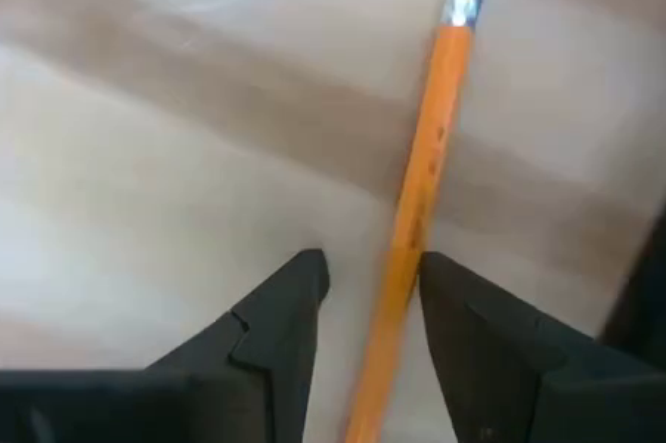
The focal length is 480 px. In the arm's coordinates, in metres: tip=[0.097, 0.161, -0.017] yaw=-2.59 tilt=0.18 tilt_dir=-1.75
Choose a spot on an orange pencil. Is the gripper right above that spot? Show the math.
Orange pencil: at (428, 172)
Where the gripper would land: (367, 268)
Gap right in the picture ≈ 0.013 m
Gap up in the picture ≈ 0.023 m
Picture right, in the arm's axes = (cos(yaw), sin(yaw)) = (cos(-2.59), sin(-2.59)) = (-0.852, -0.524)
Picture up, in the arm's axes = (-sin(yaw), cos(yaw)) = (0.524, -0.852)
Move = gap right · picture right + gap up · picture up = 0.013 · (-0.852, -0.524) + 0.023 · (0.524, -0.852) = (0.001, -0.026) m
New position = tip + move = (0.097, 0.161) + (0.001, -0.026) = (0.098, 0.135) m
Length of the move = √(0.001² + (-0.026)²) = 0.026 m
Lined up (within 0.02 m)? 0.026 ≥ 0.02, so no
